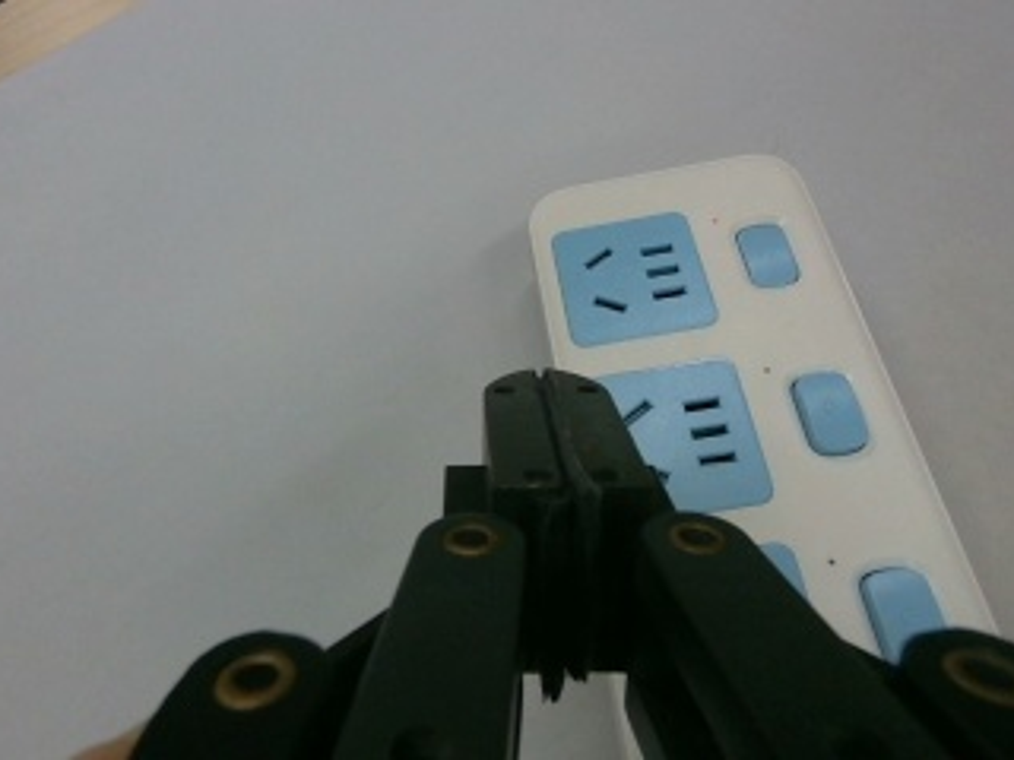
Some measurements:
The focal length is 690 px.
Q: I'm curious how wide the blue switch at (828, 403) is.
A: about 1.2 cm
Q: The blue switch at (828, 403) — depth?
A: about 14.4 cm
Q: Okay, and how long is the blue switch at (828, 403)?
A: about 1.7 cm
